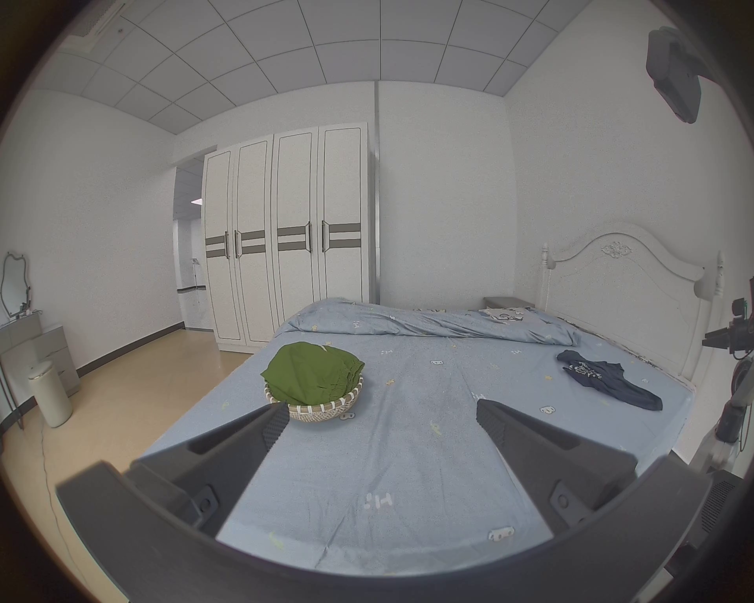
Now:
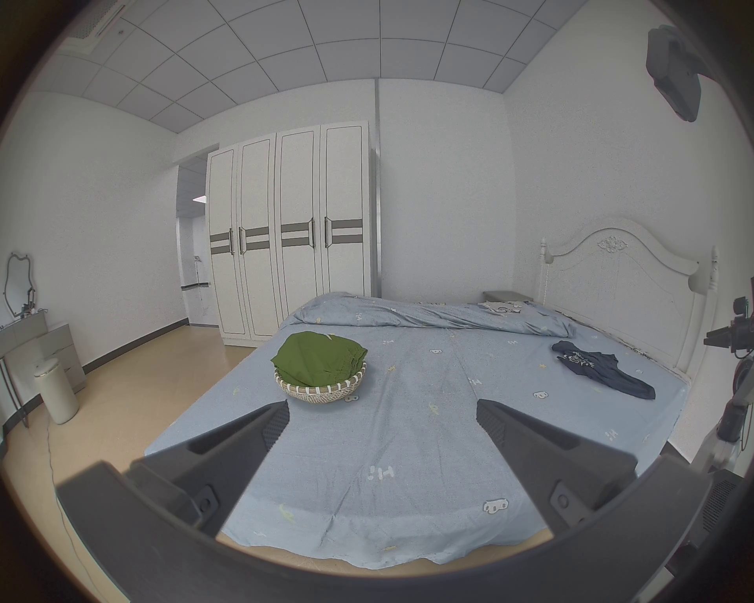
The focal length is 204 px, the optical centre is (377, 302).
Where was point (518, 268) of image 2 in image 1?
[519, 273]
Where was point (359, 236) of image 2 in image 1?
[358, 240]
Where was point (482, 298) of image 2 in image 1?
[482, 304]
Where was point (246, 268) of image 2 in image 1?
[241, 272]
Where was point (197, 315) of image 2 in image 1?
[194, 319]
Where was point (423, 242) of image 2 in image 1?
[423, 247]
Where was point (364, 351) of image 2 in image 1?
[361, 364]
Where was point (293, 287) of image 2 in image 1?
[289, 292]
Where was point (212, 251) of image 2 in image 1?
[208, 254]
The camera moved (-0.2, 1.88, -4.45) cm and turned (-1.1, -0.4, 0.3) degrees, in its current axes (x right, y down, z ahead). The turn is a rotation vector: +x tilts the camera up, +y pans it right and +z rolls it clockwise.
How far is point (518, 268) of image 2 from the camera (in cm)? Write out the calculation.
In image 1: (519, 273)
Lens distortion: too large to triangulate
Estimated depth ≈ 195.8 cm
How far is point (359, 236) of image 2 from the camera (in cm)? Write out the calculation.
In image 1: (358, 240)
Lens distortion: small
Without the rotation = (358, 240) rotated by (1.1, 0.4, -0.3) degrees = (359, 236)
Parallax in x = 359 − 359 = 0 px, too small to triangulate
Estimated depth ≈ 154.5 cm
